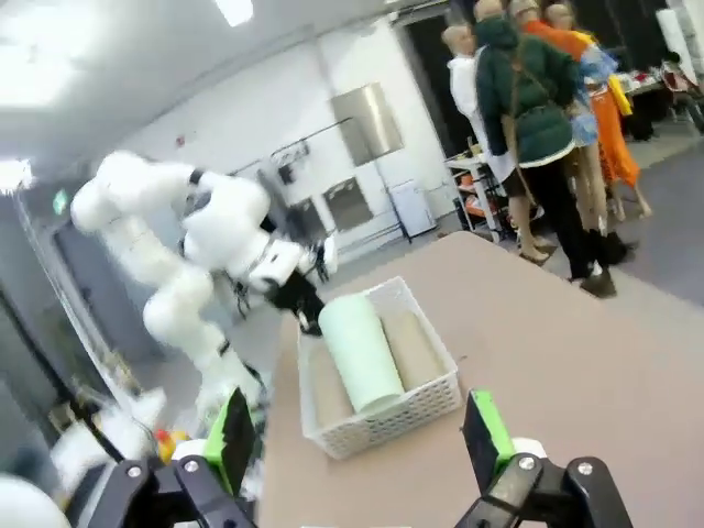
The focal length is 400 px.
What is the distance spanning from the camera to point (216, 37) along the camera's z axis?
272.0cm

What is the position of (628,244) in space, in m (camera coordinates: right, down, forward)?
(1.754, -0.201, 2.131)

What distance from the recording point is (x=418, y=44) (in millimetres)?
3727

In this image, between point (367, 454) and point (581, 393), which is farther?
point (367, 454)

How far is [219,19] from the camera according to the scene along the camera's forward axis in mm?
2418

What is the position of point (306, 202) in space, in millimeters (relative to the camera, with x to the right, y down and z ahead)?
(-510, -762, 4085)

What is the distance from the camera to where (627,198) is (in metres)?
2.678

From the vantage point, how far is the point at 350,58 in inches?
146.84

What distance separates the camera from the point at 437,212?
4228 millimetres

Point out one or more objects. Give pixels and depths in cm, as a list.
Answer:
- basket [385, 413]: 47.8 cm

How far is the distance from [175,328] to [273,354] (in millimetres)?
2189

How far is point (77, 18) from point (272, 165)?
8.569ft

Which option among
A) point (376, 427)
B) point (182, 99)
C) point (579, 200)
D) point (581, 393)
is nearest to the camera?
point (581, 393)

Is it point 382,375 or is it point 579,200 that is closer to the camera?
point 382,375

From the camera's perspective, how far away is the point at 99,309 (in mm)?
4011

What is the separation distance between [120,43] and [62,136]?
1334 millimetres

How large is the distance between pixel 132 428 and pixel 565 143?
2198 millimetres

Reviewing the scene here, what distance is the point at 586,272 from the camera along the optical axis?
198.2 centimetres
